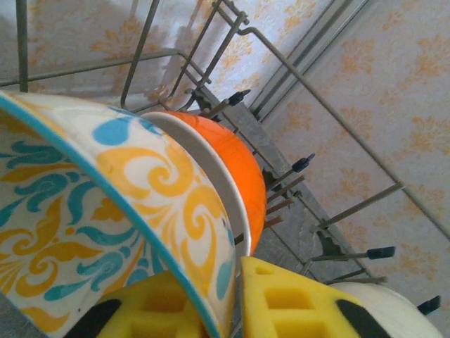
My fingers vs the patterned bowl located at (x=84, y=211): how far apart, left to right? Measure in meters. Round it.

0.07 left

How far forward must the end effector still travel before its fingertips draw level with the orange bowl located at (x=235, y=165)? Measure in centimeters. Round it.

6

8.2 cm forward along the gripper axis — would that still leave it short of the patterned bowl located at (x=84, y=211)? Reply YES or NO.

NO

